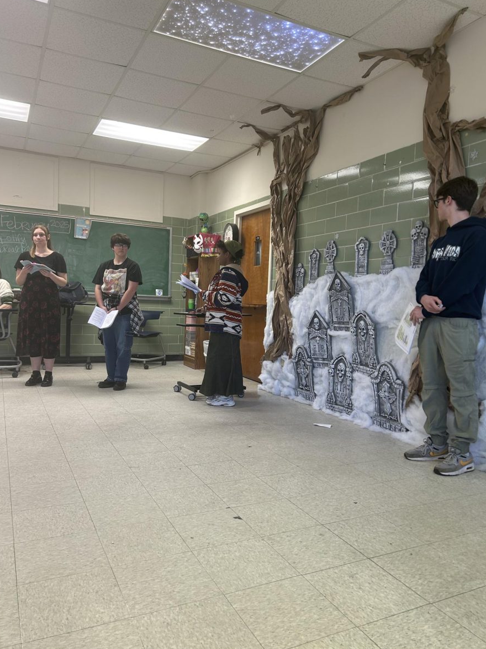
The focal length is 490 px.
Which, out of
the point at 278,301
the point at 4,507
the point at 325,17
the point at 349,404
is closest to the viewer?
the point at 4,507

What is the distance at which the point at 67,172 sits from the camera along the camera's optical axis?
638 cm

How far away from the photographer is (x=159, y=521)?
1.94 meters

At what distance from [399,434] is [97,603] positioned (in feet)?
8.00

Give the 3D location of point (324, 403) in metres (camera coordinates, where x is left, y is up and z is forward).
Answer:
(-0.70, -0.68, 4.16)

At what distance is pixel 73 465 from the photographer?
8.43 ft

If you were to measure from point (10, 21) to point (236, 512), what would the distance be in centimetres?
345

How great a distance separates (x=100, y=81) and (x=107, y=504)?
357 cm

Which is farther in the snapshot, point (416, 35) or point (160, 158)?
point (160, 158)

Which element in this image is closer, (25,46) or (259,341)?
(25,46)

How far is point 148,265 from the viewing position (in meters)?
6.97

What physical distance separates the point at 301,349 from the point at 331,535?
270 centimetres

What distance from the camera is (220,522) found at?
195cm

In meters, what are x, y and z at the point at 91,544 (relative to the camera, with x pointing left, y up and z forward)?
(0.55, -0.79, 1.75)

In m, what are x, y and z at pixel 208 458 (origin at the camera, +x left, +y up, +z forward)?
(0.20, -0.76, 2.75)

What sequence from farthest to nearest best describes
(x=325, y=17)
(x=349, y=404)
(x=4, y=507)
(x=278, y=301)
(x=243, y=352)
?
(x=243, y=352)
(x=278, y=301)
(x=349, y=404)
(x=325, y=17)
(x=4, y=507)

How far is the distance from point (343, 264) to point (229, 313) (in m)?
1.05

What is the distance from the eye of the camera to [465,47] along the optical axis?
307 cm

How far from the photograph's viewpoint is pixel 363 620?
1.37 meters

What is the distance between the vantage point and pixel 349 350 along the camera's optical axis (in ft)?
13.0

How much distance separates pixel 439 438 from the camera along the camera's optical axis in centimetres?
285

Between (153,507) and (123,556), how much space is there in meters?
0.41

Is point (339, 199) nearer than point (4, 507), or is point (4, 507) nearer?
point (4, 507)
